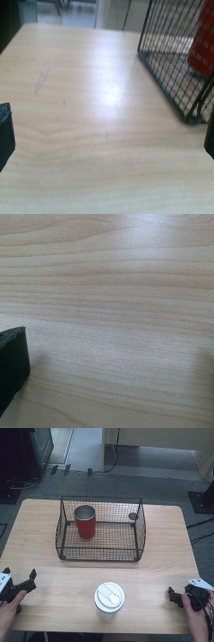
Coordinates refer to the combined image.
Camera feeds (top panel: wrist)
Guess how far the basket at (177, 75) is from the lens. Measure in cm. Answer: That's 30.3 cm.
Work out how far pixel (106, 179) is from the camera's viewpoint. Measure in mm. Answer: I'd estimate 153 mm.
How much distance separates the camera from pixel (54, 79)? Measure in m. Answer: Maybe 0.254 m.
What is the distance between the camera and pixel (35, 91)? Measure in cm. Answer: Looks like 22.6 cm.
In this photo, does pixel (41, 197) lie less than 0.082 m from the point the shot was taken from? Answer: No
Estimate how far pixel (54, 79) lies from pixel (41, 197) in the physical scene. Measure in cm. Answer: I get 16.0 cm.
